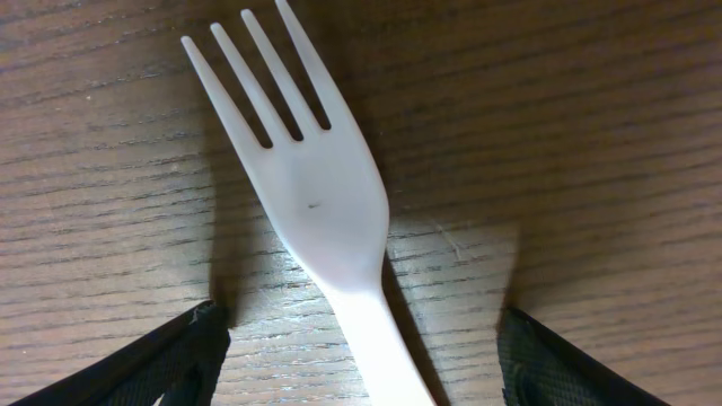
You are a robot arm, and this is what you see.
1. Quick one: depth of the white fork (m)? Number only.
0.078
2. How much do the fingers need to go left or right to get in line with the white fork (m)? Number only. Positive means left.
0.009
